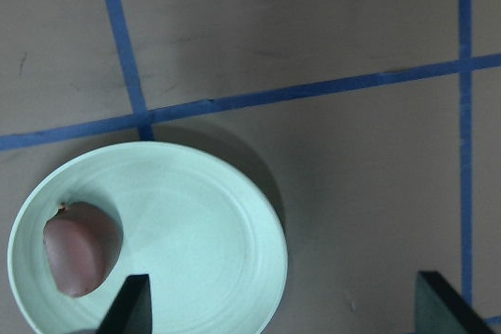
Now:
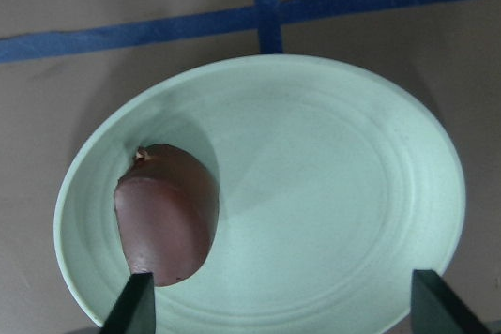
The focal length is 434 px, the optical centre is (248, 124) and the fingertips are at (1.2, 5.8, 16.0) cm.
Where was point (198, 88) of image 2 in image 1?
[100, 163]
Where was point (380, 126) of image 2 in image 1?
[224, 185]
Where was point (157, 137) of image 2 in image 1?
[78, 197]
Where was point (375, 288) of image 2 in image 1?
[247, 309]
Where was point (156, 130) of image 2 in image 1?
[77, 192]
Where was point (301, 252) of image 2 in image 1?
[188, 280]
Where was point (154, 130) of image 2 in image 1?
[75, 192]
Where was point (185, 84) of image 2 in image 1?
[87, 161]
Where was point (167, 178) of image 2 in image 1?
[78, 220]
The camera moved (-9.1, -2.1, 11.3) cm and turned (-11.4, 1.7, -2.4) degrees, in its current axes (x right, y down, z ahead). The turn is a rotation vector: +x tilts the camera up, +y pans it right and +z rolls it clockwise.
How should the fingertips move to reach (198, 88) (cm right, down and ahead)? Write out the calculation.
Match in image 1: (100, 163)
Lens distortion: small
With the camera's turn undone = (100, 163) rotated by (11.4, -1.7, 2.4) degrees = (85, 70)
Disparity in x = 85 − 198 = -113 px
Pixels from centre = 85 − 248 = -163 px
Depth = (focal length × move right − pixels from centre × move ahead) ÷ disparity = (434 × (-9.1) − (-163) × 11.3) ÷ (-113) = (-3949.4 − (-1841.9)) ÷ (-113) = -2107.5 ÷ (-113) = 18.7 cm
Right of the camera = (x − centre x) × depth ÷ focal length = (198 − 248) × 18.7 ÷ 434 = -2.2 cm
Down from the camera = (y − centre y) × depth ÷ focal length = (88 − 124) × 18.7 ÷ 434 = -1.6 cm
Offset = (right, down, depth) − fingertips = (-2.2, -1.6, 18.7) − (1.2, 5.8, 16.0) = (-3.4, -7.4, 2.7) cm
Would the fingertips close on that exact spot? no
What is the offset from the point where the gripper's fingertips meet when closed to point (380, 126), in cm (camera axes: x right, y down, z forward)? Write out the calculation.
Match in image 1: (224, 185)
Lens distortion: small
With the camera's turn undone = (224, 185) rotated by (11.4, -1.7, 2.4) degrees = (211, 97)
Disparity in x = 211 − 380 = -169 px
Pixels from centre = 211 − 248 = -37 px
Depth = (focal length × move right − pixels from centre × move ahead) ÷ disparity = (434 × (-9.1) − (-37) × 11.3) ÷ (-169) = (-3949.4 − (-418.1)) ÷ (-169) = -3531.3 ÷ (-169) = 20.9 cm
Right of the camera = (x − centre x) × depth ÷ focal length = (380 − 248) × 20.9 ÷ 434 = 6.4 cm
Down from the camera = (y − centre y) × depth ÷ focal length = (126 − 124) × 20.9 ÷ 434 = 0.1 cm
Offset = (right, down, depth) − fingertips = (6.4, 0.1, 20.9) − (1.2, 5.8, 16.0) = (5.2, -5.7, 4.9) cm
Would the fingertips close on that exact spot? no
